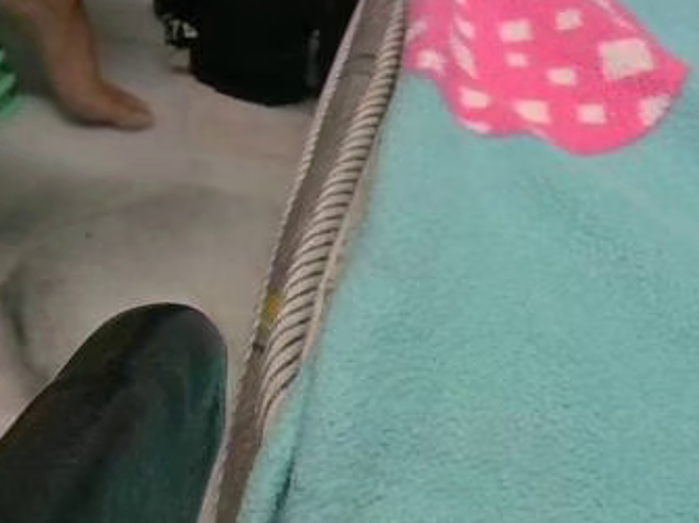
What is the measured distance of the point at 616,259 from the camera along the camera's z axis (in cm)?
23.7

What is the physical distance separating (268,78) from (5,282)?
13.85 inches

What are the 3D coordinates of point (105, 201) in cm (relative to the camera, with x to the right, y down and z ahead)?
(-24.6, -6.1, 90.0)

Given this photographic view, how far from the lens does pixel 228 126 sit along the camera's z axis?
3.209 feet

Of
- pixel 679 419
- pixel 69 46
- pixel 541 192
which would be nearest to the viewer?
pixel 679 419

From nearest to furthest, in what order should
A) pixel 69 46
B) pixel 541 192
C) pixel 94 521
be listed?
pixel 94 521 < pixel 541 192 < pixel 69 46

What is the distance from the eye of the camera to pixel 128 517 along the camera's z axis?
0.07 meters

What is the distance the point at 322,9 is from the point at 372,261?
0.72 metres

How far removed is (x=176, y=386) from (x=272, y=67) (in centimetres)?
90.6

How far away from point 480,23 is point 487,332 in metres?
0.16

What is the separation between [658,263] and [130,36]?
3.171 ft

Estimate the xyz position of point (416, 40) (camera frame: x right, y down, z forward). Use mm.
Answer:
(24, -77, 298)

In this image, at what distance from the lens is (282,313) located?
0.725 feet

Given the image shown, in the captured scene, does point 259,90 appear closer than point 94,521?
No

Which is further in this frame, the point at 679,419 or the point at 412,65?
the point at 412,65

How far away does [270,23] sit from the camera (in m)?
0.93

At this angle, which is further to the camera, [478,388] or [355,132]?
[355,132]

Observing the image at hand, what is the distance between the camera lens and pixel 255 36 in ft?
3.10

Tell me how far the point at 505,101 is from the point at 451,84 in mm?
20

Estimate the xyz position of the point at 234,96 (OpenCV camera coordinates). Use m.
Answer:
(-0.130, -0.190, 1.011)

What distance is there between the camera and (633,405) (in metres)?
0.20

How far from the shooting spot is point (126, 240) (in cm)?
86.5

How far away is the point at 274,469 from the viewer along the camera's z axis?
18.2 cm
